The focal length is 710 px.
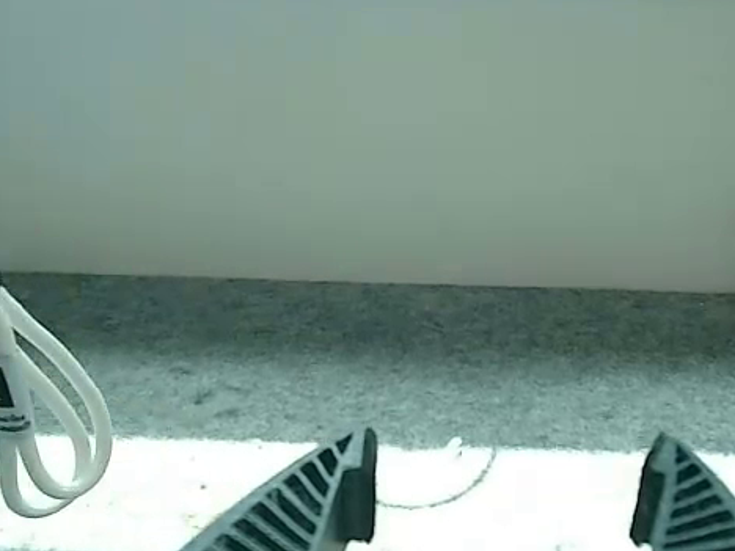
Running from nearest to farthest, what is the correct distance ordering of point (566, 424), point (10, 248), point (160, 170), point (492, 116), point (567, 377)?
point (566, 424) → point (567, 377) → point (492, 116) → point (160, 170) → point (10, 248)

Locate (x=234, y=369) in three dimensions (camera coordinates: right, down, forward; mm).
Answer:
(-80, 57, 433)

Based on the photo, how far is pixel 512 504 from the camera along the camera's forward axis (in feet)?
1.081

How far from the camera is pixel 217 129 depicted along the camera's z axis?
1.576ft

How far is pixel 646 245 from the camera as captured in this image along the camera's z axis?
488 mm

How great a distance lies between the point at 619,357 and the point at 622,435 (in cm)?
7.5

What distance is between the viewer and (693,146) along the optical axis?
1.480ft

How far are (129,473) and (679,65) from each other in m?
0.390

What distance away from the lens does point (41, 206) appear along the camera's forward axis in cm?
52.4

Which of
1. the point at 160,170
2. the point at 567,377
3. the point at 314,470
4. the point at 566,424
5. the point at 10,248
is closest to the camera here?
the point at 314,470

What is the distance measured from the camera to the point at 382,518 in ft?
1.072

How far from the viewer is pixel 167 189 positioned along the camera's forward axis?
50.6cm

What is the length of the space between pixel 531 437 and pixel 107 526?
0.696 feet

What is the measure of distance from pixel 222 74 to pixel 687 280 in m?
0.348

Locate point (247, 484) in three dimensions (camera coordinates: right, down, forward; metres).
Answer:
(-0.059, 0.103, 0.349)

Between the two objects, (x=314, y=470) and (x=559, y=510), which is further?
(x=559, y=510)

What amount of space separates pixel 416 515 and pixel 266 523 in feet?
0.797

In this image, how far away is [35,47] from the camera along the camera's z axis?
0.466m

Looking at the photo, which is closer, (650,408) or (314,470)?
(314,470)

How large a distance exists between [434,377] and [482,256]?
122 millimetres

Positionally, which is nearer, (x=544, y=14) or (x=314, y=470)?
(x=314, y=470)

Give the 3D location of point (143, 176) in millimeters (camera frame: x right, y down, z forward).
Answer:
(-151, -67, 503)

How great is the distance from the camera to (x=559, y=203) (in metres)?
0.480
